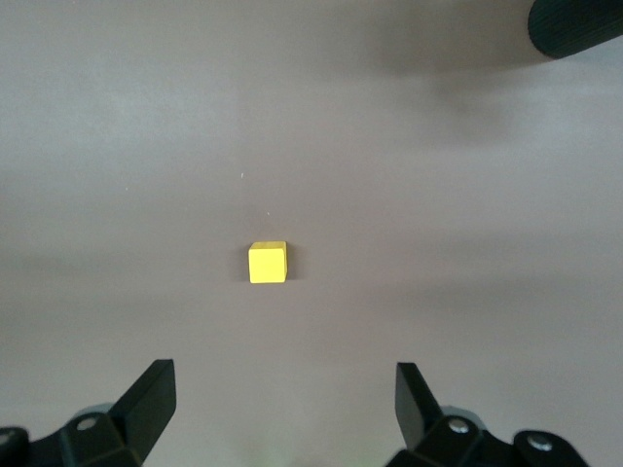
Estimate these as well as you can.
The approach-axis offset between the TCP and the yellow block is 36 cm.
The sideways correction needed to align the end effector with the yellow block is 5 cm to the left.
